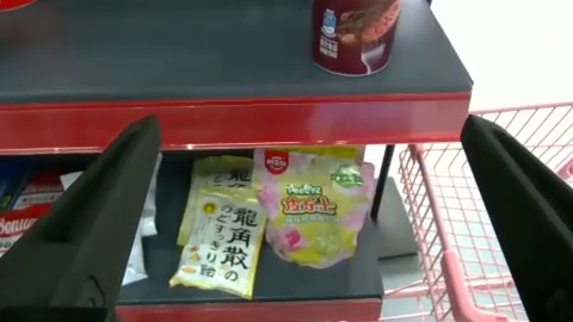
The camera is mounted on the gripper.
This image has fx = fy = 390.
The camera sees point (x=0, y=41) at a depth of 35.3 centimeters.
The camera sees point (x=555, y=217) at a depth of 8.4 centimeters.
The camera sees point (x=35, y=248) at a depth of 7.3 centimeters.
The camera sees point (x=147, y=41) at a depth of 34.8 centimeters.
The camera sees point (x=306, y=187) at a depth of 56.4 centimeters.
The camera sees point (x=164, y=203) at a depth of 72.8 centimeters.
